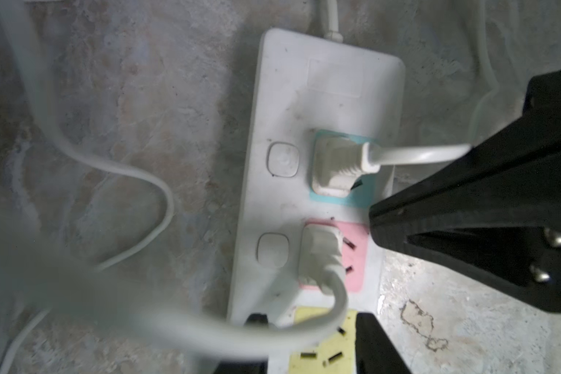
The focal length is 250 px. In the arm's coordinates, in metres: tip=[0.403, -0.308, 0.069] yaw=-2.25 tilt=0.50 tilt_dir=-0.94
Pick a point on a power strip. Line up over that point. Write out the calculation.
Power strip: pixel (326, 85)
Where the gripper would land: (303, 289)
Gap right in the image ≈ 0.012 m
Gap up in the image ≈ 0.097 m
Image right, in the arm's axes = (cos(yaw), sin(yaw)) = (cos(-2.25), sin(-2.25)) = (-0.628, -0.778)
Image up, in the arm's axes = (-sin(yaw), cos(yaw)) = (0.778, -0.628)
Move = gap right * image right + gap up * image up = 0.012 * (-0.628, -0.778) + 0.097 * (0.778, -0.628) = (0.068, -0.070) m
Goal = tip + move = (0.403, -0.308) + (0.068, -0.070) = (0.471, -0.378) m
Distance to move = sqrt(0.068^2 + (-0.070)^2) = 0.098 m
Lined up already (within 0.02 m)? 0.098 >= 0.02, so no
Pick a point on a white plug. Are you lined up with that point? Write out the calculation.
White plug: pixel (321, 238)
Where the gripper would land: (303, 289)
Gap right in the image ≈ 0.008 m
Gap up in the image ≈ 0.027 m
Image right, in the arm's axes = (cos(yaw), sin(yaw)) = (cos(-2.25), sin(-2.25)) = (-0.628, -0.778)
Image up, in the arm's axes = (-sin(yaw), cos(yaw)) = (0.778, -0.628)
Move = gap right * image right + gap up * image up = 0.008 * (-0.628, -0.778) + 0.027 * (0.778, -0.628) = (0.016, -0.023) m
Goal = tip + move = (0.403, -0.308) + (0.016, -0.023) = (0.419, -0.331) m
Distance to move = sqrt(0.016^2 + (-0.023)^2) = 0.028 m
Lined up (within 0.02 m)? 0.028 >= 0.02, so no
